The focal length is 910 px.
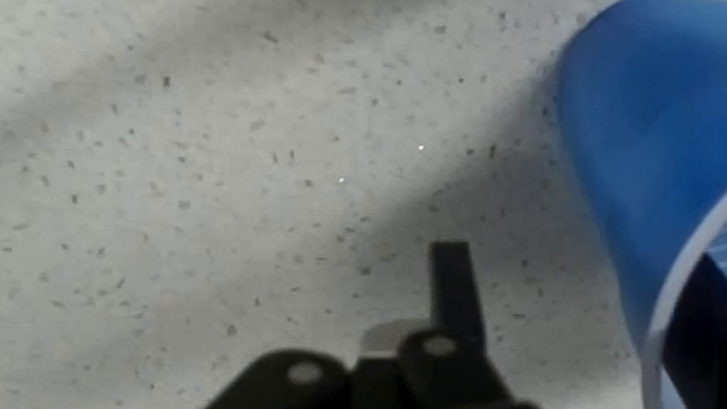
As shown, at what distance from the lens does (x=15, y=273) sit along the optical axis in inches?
10.52

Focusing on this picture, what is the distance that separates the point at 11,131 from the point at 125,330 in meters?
0.07

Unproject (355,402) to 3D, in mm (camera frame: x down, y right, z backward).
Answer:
(27, -1, -124)

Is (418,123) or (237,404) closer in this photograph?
(237,404)

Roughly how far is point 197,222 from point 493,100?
9.1cm

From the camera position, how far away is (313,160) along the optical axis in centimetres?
25.6

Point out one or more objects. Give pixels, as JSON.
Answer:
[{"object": "cup", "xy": [707, 93]}]

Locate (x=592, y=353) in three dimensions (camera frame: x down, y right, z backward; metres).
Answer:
(0.049, 0.075, -0.296)

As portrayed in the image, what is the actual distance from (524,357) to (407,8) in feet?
0.41

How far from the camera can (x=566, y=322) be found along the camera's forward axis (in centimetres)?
29.0

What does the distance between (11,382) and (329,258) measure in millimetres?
106

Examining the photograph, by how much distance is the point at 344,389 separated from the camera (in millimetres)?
121

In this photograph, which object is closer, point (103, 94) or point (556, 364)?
point (103, 94)

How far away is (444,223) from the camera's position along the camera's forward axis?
269 mm

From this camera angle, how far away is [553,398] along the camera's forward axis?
305 millimetres

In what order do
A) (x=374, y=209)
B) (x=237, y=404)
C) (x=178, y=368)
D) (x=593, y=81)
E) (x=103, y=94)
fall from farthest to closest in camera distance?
(x=178, y=368), (x=374, y=209), (x=103, y=94), (x=593, y=81), (x=237, y=404)

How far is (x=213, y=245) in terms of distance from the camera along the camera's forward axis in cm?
26.7

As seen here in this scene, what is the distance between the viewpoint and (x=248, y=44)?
239 mm
